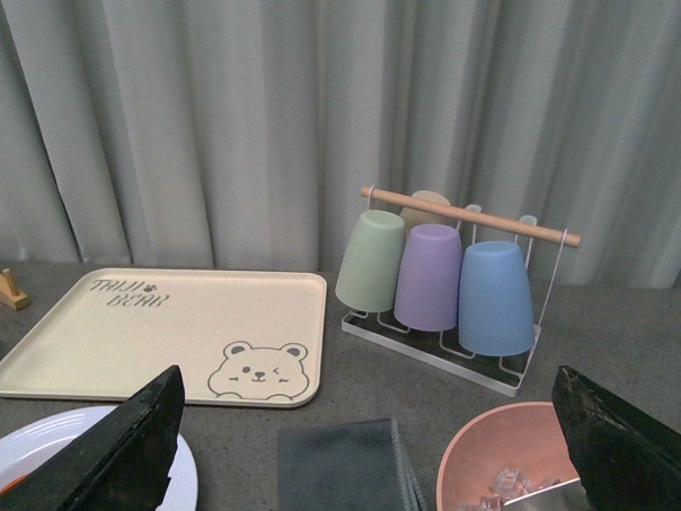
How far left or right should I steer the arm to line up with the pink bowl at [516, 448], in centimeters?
15.3 cm right to line up with the pink bowl at [516, 448].
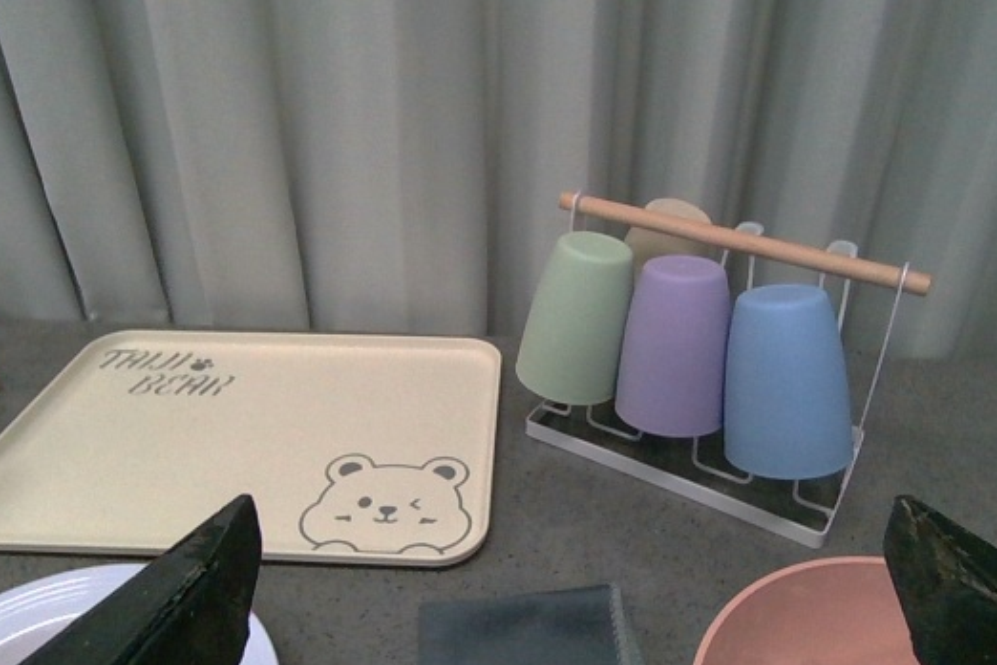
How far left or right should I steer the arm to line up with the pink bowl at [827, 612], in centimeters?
15.2 cm right to line up with the pink bowl at [827, 612].
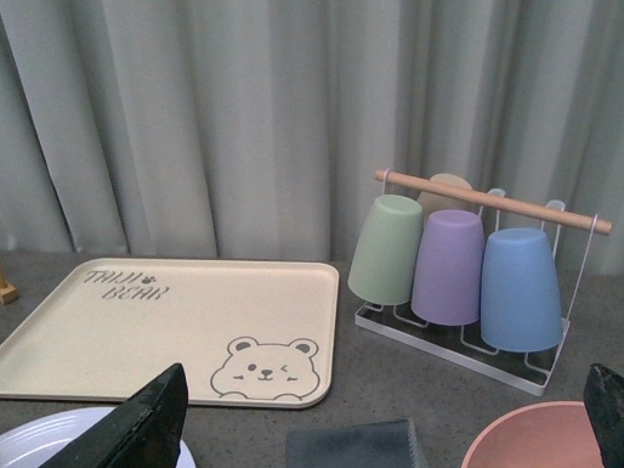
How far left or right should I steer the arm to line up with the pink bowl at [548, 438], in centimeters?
15.2 cm right to line up with the pink bowl at [548, 438].
